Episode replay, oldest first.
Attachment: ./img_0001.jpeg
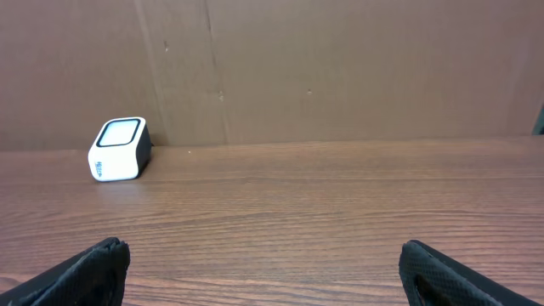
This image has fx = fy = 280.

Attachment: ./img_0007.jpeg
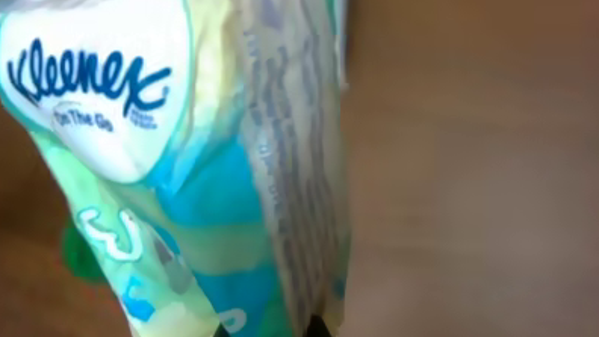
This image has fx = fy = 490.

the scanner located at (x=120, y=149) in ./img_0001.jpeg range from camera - 50.9 centimetres
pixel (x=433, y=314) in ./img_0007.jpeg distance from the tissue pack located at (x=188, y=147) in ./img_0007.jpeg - 36.6 centimetres
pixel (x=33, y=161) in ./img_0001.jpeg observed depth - 64.6 centimetres
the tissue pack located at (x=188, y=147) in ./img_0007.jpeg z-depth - 6.1 centimetres
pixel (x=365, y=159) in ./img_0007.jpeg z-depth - 42.8 centimetres
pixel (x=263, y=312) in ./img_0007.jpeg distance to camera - 7.4 centimetres
